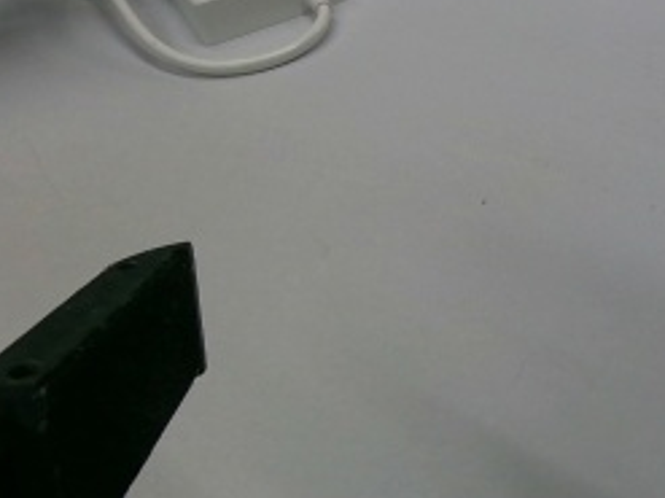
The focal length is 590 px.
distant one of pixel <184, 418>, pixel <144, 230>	pixel <144, 230>
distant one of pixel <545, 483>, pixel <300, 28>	pixel <300, 28>
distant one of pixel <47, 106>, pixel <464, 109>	pixel <47, 106>
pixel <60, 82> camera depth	322 millimeters
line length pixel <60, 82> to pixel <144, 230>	143 millimeters
